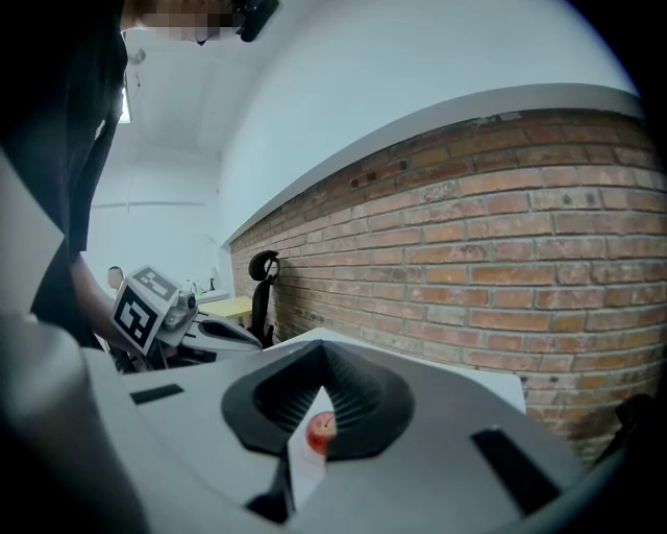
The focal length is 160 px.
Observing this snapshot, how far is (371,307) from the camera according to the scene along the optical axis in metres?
0.541

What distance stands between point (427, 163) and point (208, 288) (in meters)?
2.556

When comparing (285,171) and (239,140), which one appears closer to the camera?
(285,171)

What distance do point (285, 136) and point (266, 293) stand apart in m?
0.776

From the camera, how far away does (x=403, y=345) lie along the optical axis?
45.9 centimetres

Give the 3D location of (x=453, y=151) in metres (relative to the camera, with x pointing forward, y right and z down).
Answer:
(0.304, 0.331, -0.308)

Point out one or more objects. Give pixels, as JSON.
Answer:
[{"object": "apple", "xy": [321, 425]}]

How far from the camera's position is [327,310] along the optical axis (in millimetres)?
699

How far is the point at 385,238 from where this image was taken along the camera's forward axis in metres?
0.487

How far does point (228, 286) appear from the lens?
2.030 metres

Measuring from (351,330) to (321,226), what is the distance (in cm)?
45.8

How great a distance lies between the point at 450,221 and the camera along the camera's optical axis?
346 millimetres

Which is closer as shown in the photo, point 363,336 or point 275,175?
point 363,336

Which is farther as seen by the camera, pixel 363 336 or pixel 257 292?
pixel 257 292

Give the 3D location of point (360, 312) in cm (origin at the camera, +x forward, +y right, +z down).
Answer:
(57.7, 11.0, 17.6)

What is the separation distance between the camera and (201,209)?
182.8 centimetres

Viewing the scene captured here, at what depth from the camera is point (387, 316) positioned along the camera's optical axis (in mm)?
500

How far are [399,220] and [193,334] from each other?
53.1 cm
